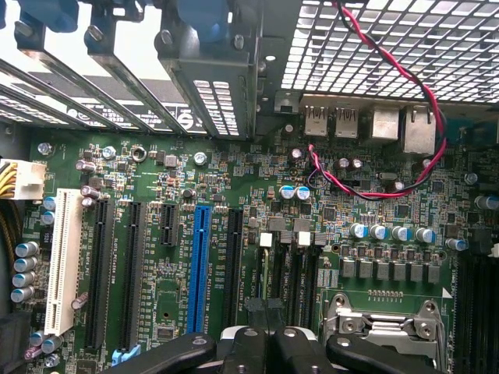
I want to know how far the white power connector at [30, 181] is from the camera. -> 0.181 m
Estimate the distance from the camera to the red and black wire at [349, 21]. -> 0.087 m
